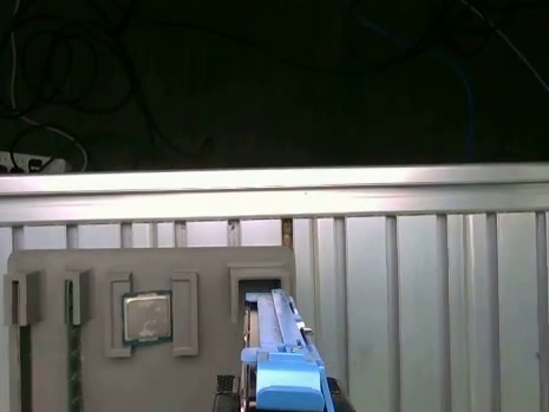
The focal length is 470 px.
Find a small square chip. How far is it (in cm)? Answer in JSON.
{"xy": [145, 318], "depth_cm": 32.8}
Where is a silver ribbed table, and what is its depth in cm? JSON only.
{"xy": [469, 318], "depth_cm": 36.0}
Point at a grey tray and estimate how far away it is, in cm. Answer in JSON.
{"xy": [208, 269], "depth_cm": 34.2}
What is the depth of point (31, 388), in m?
0.332
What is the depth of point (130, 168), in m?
1.172
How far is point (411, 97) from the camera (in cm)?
120.6
